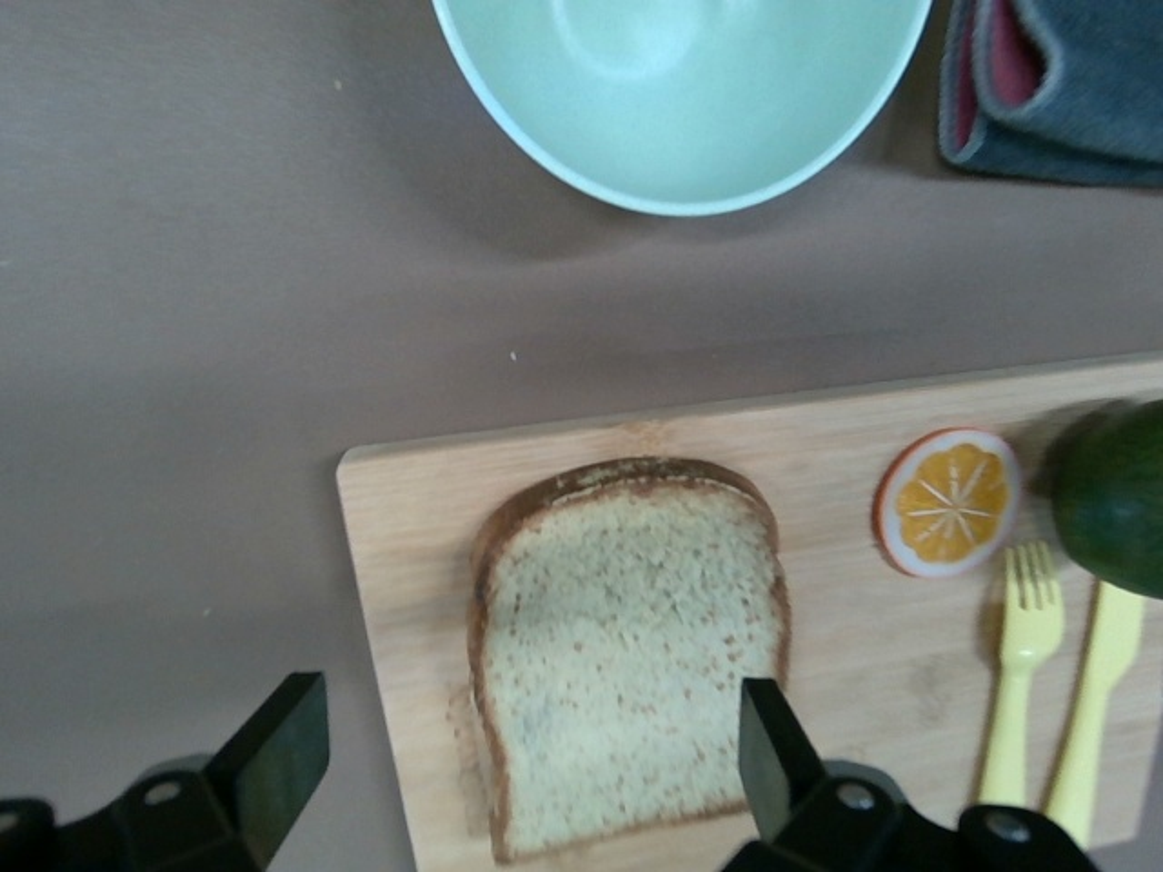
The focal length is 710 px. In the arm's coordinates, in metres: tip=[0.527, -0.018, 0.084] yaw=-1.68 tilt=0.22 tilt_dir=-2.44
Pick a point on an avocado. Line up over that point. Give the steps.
Avocado: at (1120, 493)
Where the gripper would land: (518, 580)
Offset right in the image ≈ 0.190 m
Offset up in the image ≈ 0.023 m
Image right, in the arm's axes = (cos(yaw), sin(yaw)) = (cos(-1.68), sin(-1.68)) = (-0.109, -0.994)
Image up, in the arm's axes = (-sin(yaw), cos(yaw)) = (0.994, -0.109)
Move = offset right × image right + offset up × image up = 0.190 × (-0.109, -0.994) + 0.023 × (0.994, -0.109) = (0.002, -0.191) m
Goal = tip + move = (0.527, -0.018) + (0.002, -0.191) = (0.529, -0.209) m
Distance to move = √(0.002² + (-0.191)²) = 0.191 m
Already lined up (within 0.02 m)? 0.191 ≥ 0.02, so no
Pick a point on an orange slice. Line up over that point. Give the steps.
Orange slice: at (945, 500)
Where the gripper would land: (518, 580)
Offset right in the image ≈ 0.155 m
Offset up in the image ≈ 0.011 m
Image right, in the arm's axes = (cos(yaw), sin(yaw)) = (cos(-1.68), sin(-1.68)) = (-0.109, -0.994)
Image up, in the arm's axes = (-sin(yaw), cos(yaw)) = (0.994, -0.109)
Move = offset right × image right + offset up × image up = 0.155 × (-0.109, -0.994) + 0.011 × (0.994, -0.109) = (-0.006, -0.155) m
Goal = tip + move = (0.527, -0.018) + (-0.006, -0.155) = (0.521, -0.173) m
Distance to move = √((-0.006)² + (-0.155)²) = 0.155 m
Already lined up (within 0.02 m)? 0.155 ≥ 0.02, so no
